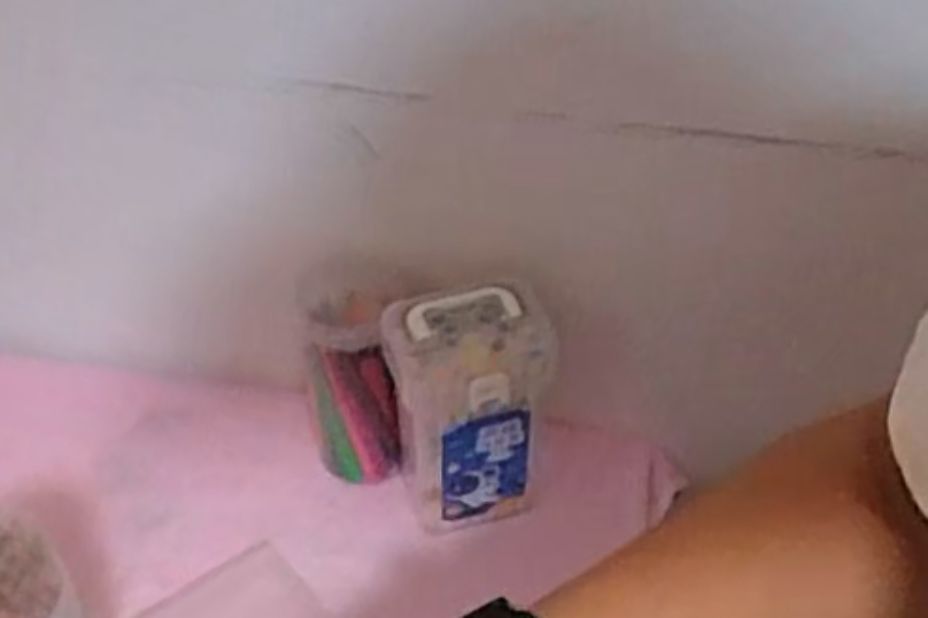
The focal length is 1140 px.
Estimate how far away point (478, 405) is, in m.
0.639
